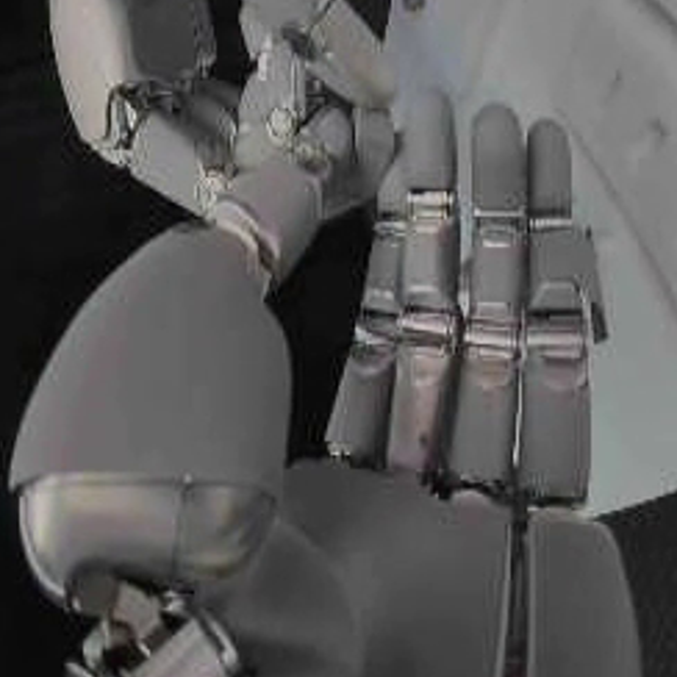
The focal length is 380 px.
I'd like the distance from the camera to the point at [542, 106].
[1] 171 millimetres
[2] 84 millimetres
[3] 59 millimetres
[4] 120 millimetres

1

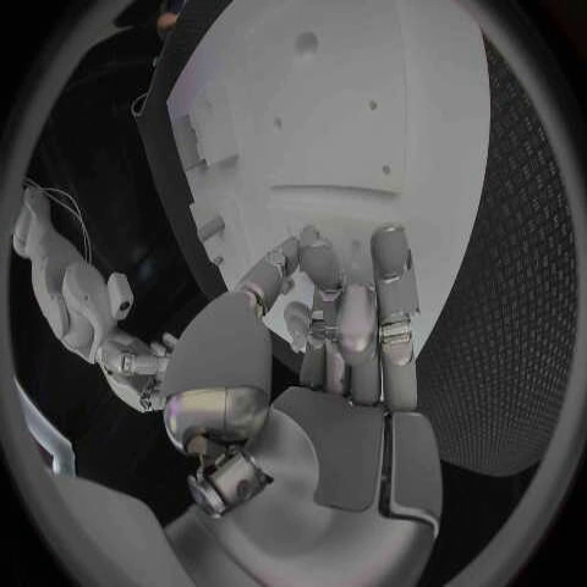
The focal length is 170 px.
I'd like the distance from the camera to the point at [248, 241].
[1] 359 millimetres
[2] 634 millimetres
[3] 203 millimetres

3

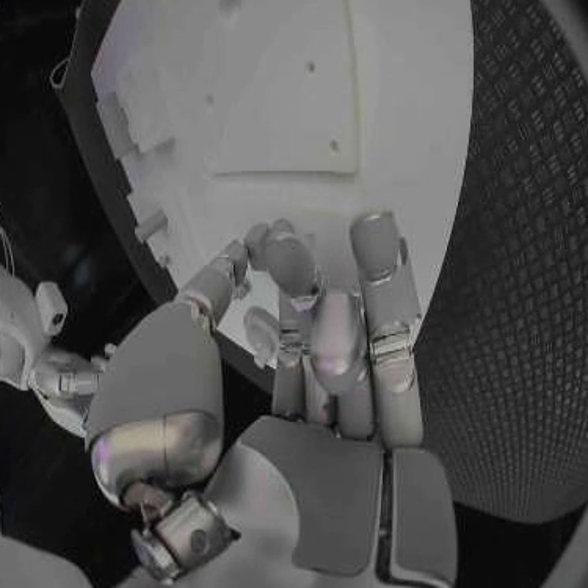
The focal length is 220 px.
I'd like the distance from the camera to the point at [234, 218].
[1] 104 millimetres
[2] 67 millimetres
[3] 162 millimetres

3

